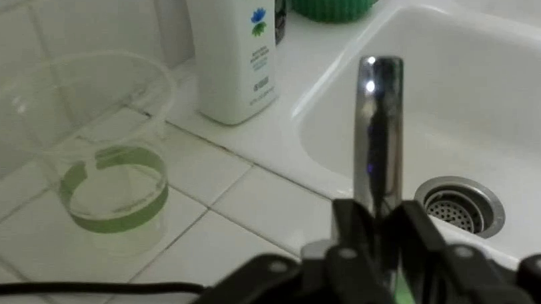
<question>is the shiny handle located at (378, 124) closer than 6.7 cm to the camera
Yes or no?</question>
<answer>no</answer>
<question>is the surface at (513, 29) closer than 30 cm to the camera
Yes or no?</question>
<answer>no</answer>
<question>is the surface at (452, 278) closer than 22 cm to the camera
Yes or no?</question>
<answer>yes</answer>
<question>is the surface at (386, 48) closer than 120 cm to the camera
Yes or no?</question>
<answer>yes</answer>
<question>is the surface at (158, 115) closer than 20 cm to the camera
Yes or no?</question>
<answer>no</answer>
